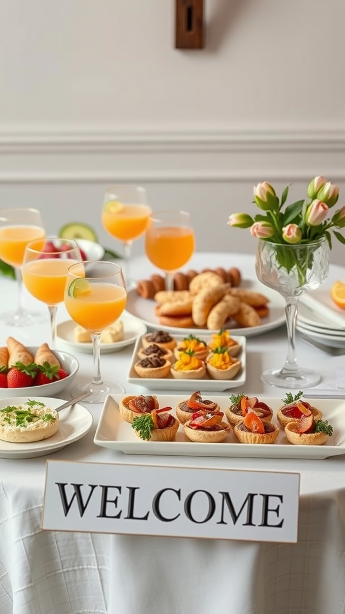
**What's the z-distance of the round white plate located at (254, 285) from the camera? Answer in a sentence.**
The round white plate located at (254, 285) appears at a camera distance of 6.9 ft.

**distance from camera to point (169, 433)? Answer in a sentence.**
The camera depth at point (169, 433) is 4.8 ft.

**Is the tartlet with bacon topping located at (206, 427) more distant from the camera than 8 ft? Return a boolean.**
False

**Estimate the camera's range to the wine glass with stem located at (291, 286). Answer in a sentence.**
Judging by eye, the wine glass with stem located at (291, 286) is 5.4 ft from the camera.

